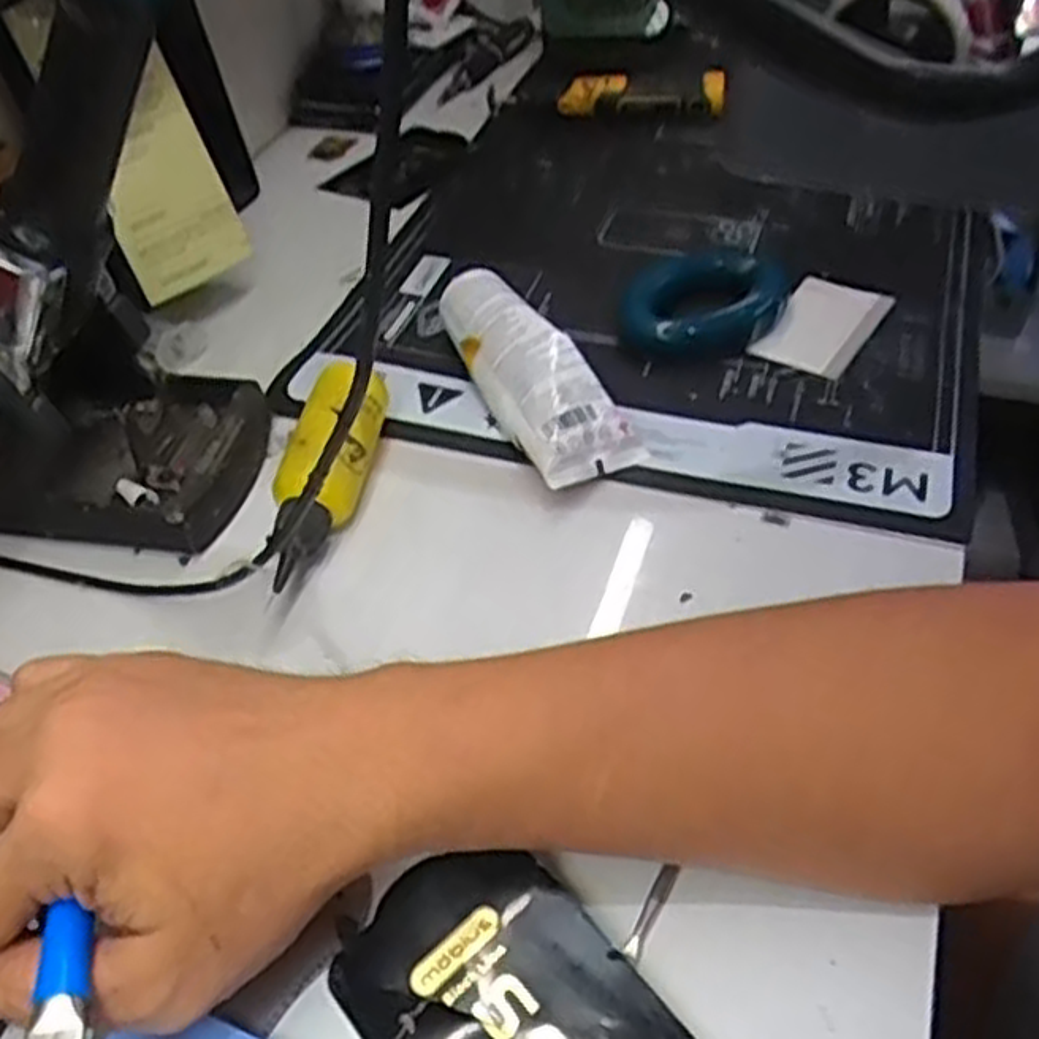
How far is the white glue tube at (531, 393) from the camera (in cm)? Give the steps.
Opposite edges: (458, 274), (600, 476)
Physical size ≈ 12.1 cm
Apparent size = √((600 - 458)² + (476 - 274)²) = 247 px
Focal length ≈ 1040 px
Depth = focal length × physical size / apparent size = 1040 × 12.1 / 247 = 50.9 cm
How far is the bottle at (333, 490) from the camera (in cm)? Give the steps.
Opposite edges: (353, 362), (275, 584)
Physical size ≈ 10.4 cm
Apparent size = √((353 - 275)² + (584 - 362)²) = 235 px
Depth = focal length × physical size / apparent size = 1040 × 10.4 / 235 = 46.0 cm
